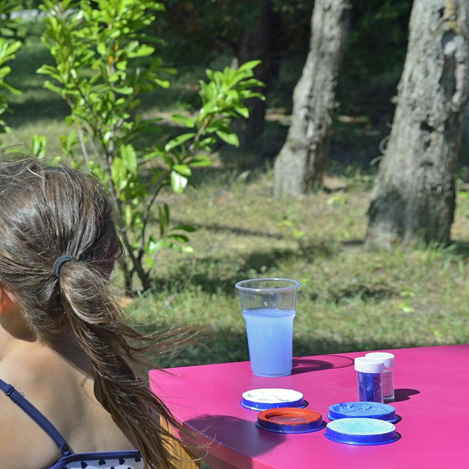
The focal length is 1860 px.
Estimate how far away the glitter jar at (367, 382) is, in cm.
191.8
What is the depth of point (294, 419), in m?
1.876
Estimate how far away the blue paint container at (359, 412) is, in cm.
188.2
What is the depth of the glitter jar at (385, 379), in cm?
192.6
